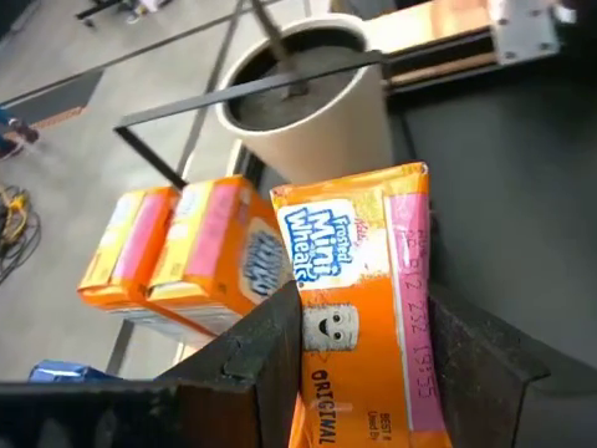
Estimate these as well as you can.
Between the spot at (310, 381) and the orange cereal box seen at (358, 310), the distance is 2 centimeters.
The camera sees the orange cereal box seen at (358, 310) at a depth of 9 centimeters.
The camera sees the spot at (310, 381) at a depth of 9 centimeters.
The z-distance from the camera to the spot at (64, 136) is 290 centimeters.
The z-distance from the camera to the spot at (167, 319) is 25 centimeters.
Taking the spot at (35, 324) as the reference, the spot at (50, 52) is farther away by 209 centimeters.
